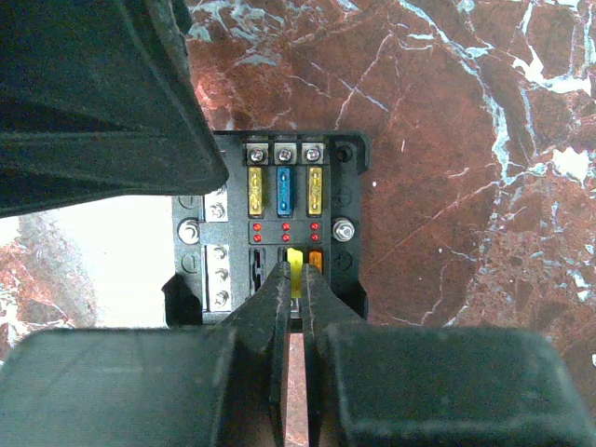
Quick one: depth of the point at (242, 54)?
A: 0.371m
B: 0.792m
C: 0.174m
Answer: C
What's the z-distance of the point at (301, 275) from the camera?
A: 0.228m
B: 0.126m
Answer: B
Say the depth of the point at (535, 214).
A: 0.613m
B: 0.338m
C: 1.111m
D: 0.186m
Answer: D
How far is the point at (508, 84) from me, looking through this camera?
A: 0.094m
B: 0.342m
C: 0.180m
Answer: C
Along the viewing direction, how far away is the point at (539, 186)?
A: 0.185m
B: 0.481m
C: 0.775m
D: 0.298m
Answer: A
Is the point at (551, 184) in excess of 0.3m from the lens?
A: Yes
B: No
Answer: B
